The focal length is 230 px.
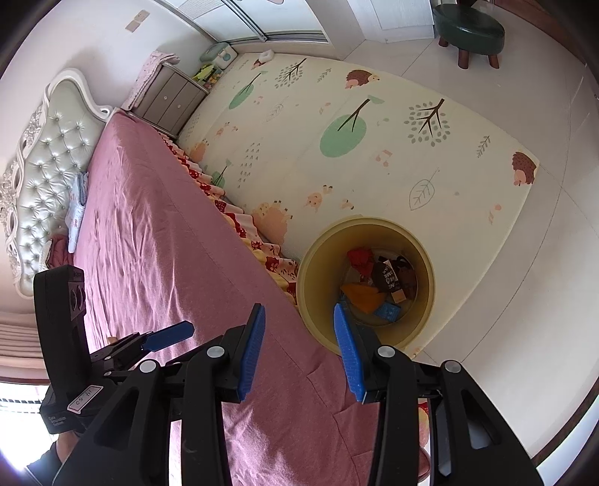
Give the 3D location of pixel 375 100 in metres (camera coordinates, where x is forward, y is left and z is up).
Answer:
(0.730, -0.305, 0.598)

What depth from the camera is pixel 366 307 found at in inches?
23.16

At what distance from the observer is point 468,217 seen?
0.555m

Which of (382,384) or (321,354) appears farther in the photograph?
(321,354)

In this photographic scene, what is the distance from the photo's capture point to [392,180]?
2.239 ft

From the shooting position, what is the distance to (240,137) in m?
1.037

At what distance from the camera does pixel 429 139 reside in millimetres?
627

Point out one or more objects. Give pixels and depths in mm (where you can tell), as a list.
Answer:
- patterned play mat (374, 131): 725 mm
- red cloth (359, 258): 622 mm
- pink cover (157, 243): 368 mm
- grey nightstand (168, 101): 1144 mm
- green stool (468, 22)
- orange wrapper (363, 295): 607 mm

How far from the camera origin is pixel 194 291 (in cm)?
32.0

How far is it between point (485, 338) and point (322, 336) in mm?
532

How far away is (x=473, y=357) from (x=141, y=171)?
1137 millimetres

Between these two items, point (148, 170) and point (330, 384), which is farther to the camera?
point (148, 170)

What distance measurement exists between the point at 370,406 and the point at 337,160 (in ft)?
2.486

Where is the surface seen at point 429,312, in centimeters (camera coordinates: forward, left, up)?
(35.8, -23.8, -11.1)

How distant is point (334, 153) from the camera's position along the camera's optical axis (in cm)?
79.0

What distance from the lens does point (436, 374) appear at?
0.239 feet

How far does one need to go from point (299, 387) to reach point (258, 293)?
0.616 ft

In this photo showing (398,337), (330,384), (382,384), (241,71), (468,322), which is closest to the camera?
(382,384)
